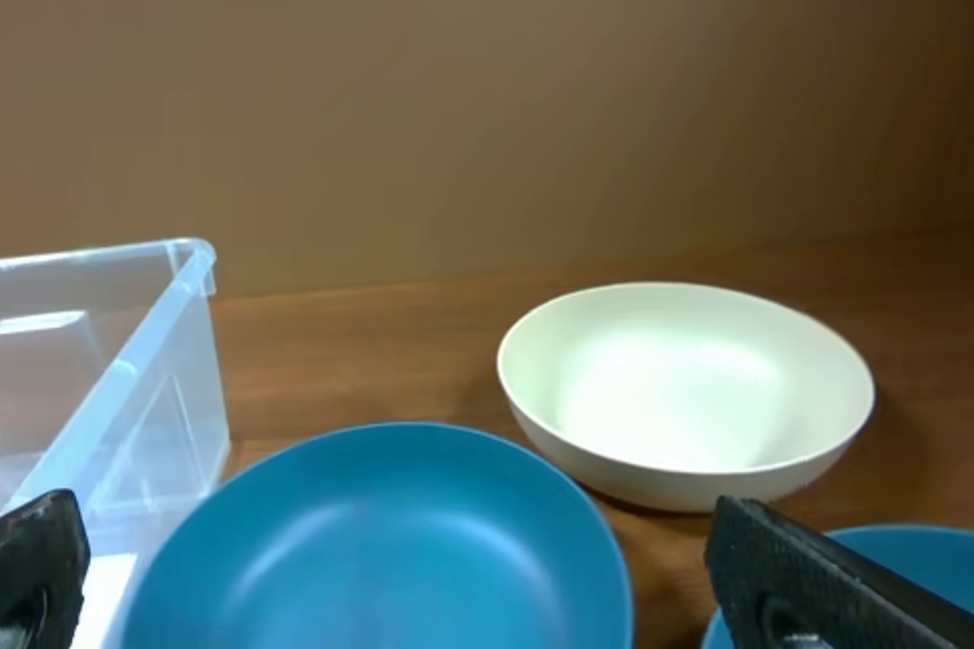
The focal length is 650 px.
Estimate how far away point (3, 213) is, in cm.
60.9
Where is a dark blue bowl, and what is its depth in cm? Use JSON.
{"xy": [404, 537], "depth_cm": 33.2}
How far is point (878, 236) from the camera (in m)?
0.610
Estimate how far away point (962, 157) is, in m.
0.591
